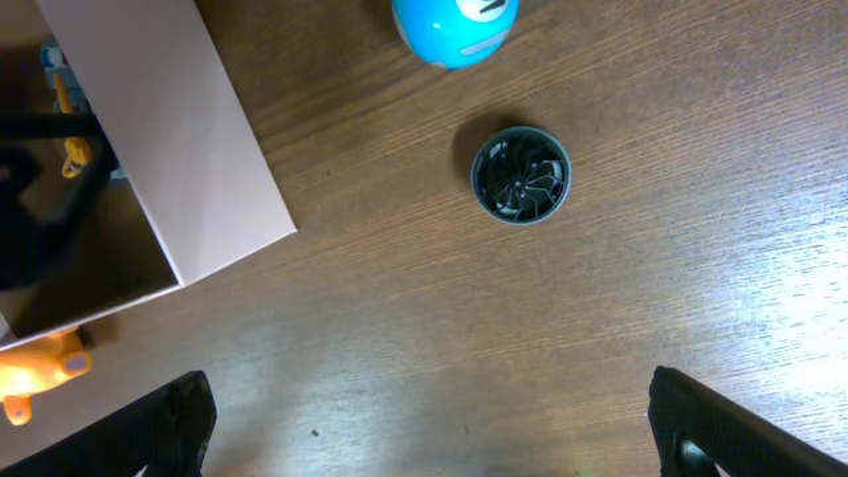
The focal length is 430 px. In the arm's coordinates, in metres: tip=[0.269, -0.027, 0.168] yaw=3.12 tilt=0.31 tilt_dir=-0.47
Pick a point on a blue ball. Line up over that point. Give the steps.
Blue ball: at (455, 31)
Where the gripper would land: (500, 220)
Gap right in the image ≈ -0.022 m
Gap up in the image ≈ 0.094 m
Image right, in the arm's axes = (cos(yaw), sin(yaw)) = (cos(3.12), sin(3.12)) = (-1.000, 0.022)
Image up, in the arm's axes = (-sin(yaw), cos(yaw)) = (-0.022, -1.000)
Move = gap right × image right + gap up × image up = -0.022 × (-1.000, 0.022) + 0.094 × (-0.022, -1.000) = (0.020, -0.094) m
New position = tip + move = (0.269, -0.027) + (0.020, -0.094) = (0.289, -0.121) m
Length of the move = √(0.020² + (-0.094)²) = 0.096 m
Lined up before the move (within 0.02 m)? 0.096 ≥ 0.02, so no
